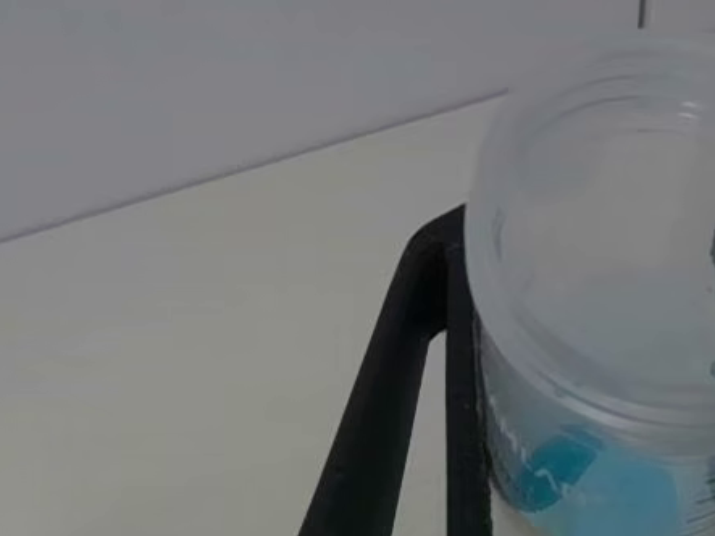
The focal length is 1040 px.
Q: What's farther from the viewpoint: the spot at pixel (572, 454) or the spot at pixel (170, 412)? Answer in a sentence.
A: Between the spot at pixel (572, 454) and the spot at pixel (170, 412), the greater distance from the camera belongs to the spot at pixel (170, 412).
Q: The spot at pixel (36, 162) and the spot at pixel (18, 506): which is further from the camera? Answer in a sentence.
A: Comparing the spot at pixel (18, 506) and the spot at pixel (36, 162), the more distant object is the spot at pixel (36, 162).
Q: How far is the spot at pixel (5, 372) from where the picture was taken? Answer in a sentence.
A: The camera sees the spot at pixel (5, 372) at a depth of 0.361 m.
